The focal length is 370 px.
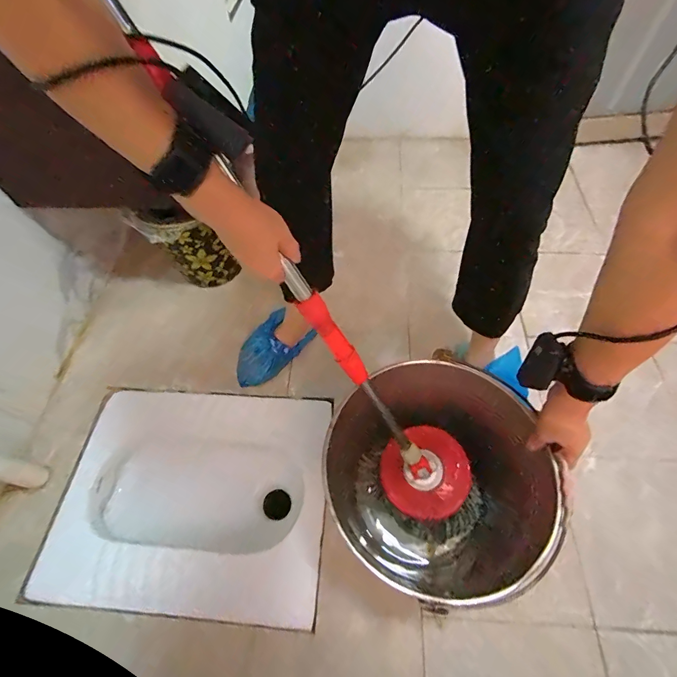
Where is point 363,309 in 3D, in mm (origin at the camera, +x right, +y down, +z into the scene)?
(71, -85, 1072)

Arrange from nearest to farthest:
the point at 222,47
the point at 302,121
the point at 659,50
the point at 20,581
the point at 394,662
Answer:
the point at 302,121, the point at 394,662, the point at 20,581, the point at 222,47, the point at 659,50

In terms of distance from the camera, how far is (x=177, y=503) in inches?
34.01

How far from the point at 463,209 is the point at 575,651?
1079 mm

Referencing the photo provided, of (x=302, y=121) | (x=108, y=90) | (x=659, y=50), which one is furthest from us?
(x=659, y=50)

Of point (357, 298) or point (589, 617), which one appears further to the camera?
point (357, 298)

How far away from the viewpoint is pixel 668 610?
623mm

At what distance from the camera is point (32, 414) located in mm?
851

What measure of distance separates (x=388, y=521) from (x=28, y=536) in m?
0.731

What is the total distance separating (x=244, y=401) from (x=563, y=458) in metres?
0.732

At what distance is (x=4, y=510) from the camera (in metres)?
0.761

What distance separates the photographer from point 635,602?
0.643 m

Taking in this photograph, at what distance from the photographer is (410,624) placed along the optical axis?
659 mm

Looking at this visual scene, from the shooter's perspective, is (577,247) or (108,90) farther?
(577,247)

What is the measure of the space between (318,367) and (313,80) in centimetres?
60.6

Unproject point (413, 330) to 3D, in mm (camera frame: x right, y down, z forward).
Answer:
(204, -24, 1011)

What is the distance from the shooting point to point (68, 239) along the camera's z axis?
0.960 meters

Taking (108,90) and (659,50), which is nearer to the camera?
(108,90)

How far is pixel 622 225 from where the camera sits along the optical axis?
31.0 centimetres

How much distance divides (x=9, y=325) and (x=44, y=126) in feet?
1.436

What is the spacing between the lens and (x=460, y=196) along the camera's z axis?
1193mm

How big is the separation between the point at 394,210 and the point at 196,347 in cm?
74.8

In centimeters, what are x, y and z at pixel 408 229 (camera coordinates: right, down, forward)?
(22.3, -34.6, 117.7)
